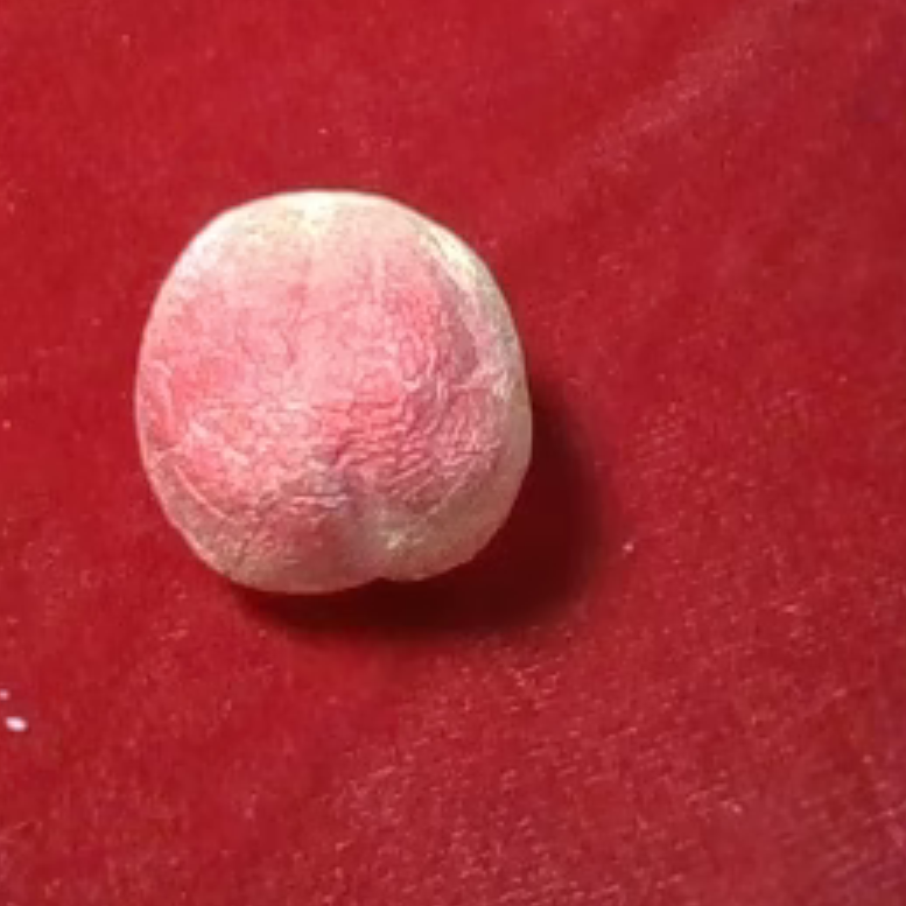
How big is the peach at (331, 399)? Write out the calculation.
Physical span ≈ 6.6 cm
Edge pixels: (304, 194), (356, 586)
Span in pixels = √((356 − 304)² + (586 − 194)²) = 395 px
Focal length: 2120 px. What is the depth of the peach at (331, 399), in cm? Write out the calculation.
Distance = focal length × physical span ÷ span in pixels = 2120 × 6.6 ÷ 395 = 35.4 cm
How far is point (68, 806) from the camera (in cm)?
36.4
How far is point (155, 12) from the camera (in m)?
0.458
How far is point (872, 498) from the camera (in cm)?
39.3
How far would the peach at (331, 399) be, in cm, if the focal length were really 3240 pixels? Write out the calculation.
Distance = focal length × physical span ÷ span in pixels = 3240 × 6.6 ÷ 395 = 54.1 cm
